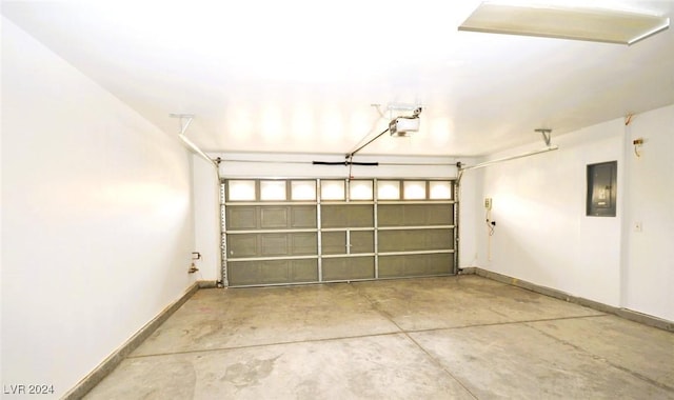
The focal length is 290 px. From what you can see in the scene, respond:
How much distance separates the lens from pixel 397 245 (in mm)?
5785

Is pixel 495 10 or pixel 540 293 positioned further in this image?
pixel 540 293

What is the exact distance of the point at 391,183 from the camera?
584 cm

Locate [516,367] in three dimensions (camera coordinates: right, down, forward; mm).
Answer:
(1556, 1455, 2477)

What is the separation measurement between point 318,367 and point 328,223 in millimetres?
3222

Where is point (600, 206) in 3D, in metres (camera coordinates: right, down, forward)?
(3.46, 0.09, 3.75)

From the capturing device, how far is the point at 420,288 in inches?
198

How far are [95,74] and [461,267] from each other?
642 centimetres

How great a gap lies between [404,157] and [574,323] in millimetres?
3702

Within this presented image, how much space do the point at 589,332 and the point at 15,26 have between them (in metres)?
5.43

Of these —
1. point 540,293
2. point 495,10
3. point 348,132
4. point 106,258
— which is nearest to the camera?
point 495,10

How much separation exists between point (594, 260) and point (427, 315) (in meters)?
2.34

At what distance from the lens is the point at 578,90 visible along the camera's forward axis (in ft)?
8.53

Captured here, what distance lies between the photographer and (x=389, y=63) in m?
2.02

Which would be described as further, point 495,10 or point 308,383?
point 308,383

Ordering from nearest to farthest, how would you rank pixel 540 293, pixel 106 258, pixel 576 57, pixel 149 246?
1. pixel 576 57
2. pixel 106 258
3. pixel 149 246
4. pixel 540 293

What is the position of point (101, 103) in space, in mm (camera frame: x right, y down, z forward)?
(-1989, -814, 2416)

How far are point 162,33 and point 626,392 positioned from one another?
157 inches

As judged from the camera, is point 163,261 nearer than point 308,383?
No

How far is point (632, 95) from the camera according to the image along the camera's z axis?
275 cm

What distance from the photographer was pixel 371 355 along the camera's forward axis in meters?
2.71

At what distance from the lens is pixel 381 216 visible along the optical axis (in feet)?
18.9

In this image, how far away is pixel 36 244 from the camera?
171 cm
